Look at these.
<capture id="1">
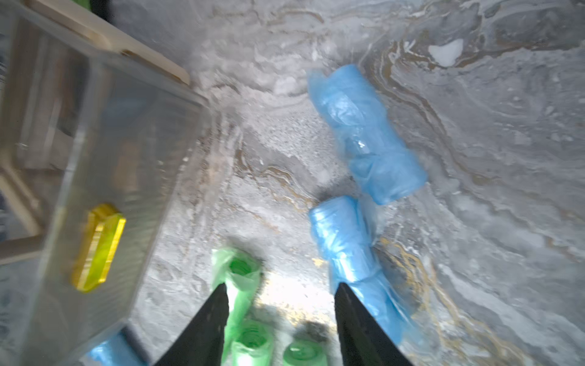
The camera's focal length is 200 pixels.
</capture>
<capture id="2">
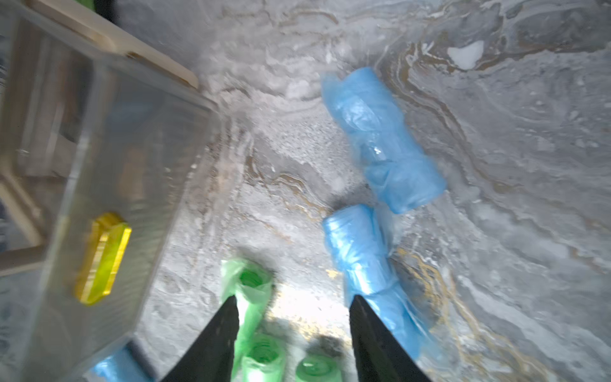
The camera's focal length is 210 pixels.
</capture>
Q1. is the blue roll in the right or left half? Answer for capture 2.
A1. right

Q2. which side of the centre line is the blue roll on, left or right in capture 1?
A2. right

